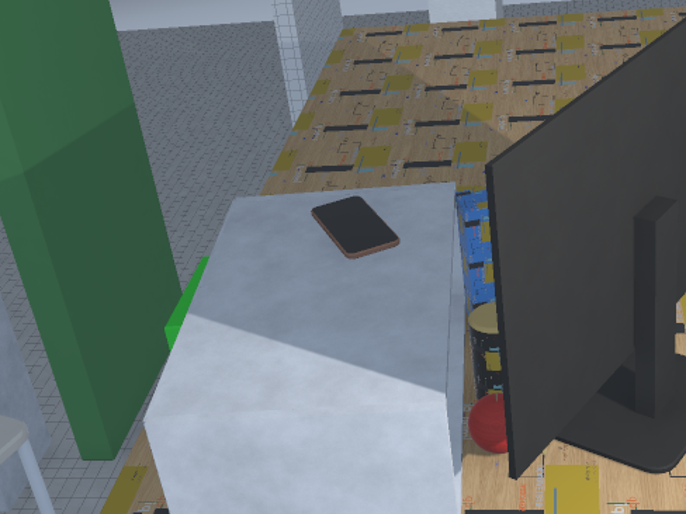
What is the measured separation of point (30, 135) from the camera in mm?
2574

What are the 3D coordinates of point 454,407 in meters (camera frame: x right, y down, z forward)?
(0.139, 0.188, 1.396)

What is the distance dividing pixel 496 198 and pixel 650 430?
18.81 inches

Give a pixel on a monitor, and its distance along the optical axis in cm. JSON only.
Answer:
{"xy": [619, 245], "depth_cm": 119.9}

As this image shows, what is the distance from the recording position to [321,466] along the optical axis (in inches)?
46.04

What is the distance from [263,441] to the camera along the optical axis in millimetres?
1160

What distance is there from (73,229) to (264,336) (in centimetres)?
160.0

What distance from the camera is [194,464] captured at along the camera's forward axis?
1.185 metres

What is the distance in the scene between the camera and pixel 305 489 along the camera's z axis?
118.7cm

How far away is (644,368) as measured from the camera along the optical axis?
4.269 ft

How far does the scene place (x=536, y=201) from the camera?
1.035 m

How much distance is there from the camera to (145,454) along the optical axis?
1.427 metres

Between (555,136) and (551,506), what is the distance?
44.1cm

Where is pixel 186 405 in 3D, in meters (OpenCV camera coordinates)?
(-0.163, 0.155, 1.185)

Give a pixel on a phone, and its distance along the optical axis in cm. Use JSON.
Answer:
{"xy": [354, 226], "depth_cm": 145.8}
